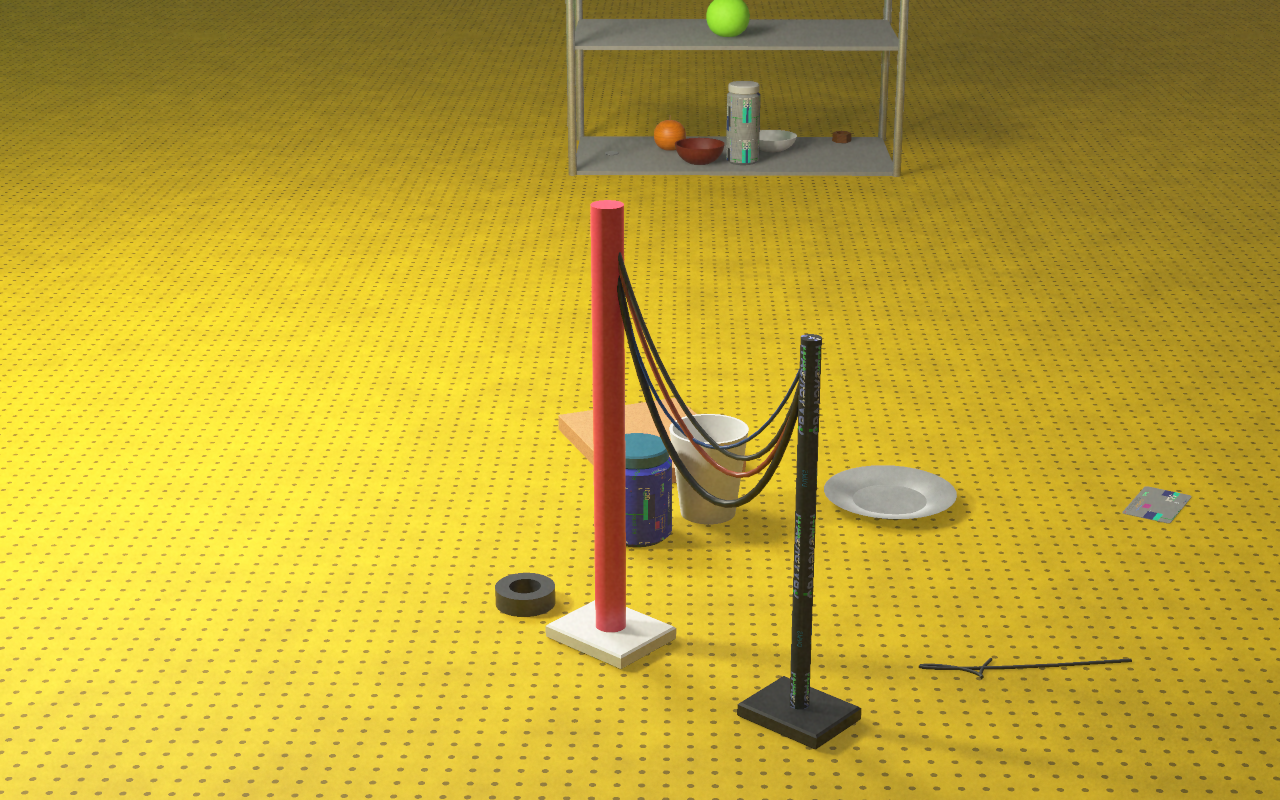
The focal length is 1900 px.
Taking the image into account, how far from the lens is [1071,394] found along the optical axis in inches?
96.19

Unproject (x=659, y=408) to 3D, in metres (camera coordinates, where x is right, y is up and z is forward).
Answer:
(0.024, -0.010, 2.345)

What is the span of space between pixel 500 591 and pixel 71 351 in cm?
99.5

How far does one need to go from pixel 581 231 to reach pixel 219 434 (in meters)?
0.978

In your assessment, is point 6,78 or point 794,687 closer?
point 794,687

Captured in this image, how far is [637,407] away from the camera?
2.348m

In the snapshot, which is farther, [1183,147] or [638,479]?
[1183,147]

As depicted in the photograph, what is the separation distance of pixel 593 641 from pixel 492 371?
79.0 cm

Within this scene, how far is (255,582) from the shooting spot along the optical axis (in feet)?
6.395

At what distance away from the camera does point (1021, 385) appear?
247.4cm

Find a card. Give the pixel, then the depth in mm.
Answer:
(1157,504), 2122 mm

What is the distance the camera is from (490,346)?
8.594ft

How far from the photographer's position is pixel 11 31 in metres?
4.867

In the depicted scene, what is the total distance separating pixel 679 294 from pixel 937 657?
3.710ft

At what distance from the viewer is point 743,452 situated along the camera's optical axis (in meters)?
2.063

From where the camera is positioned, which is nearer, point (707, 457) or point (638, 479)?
point (707, 457)

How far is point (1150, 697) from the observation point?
5.673 feet

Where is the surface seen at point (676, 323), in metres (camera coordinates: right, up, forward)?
(0.052, 0.109, 2.709)
